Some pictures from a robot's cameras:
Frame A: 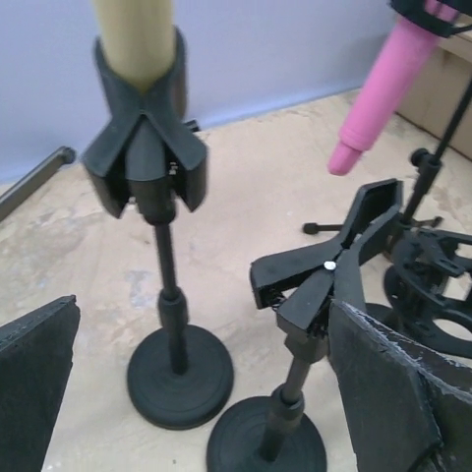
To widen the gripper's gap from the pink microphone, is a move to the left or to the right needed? Left.
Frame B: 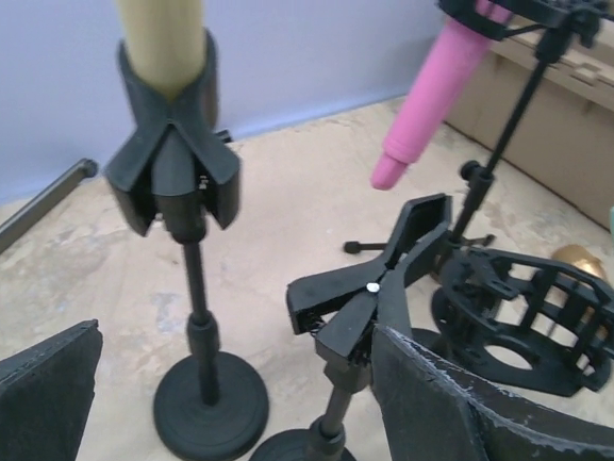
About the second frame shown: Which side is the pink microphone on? Right.
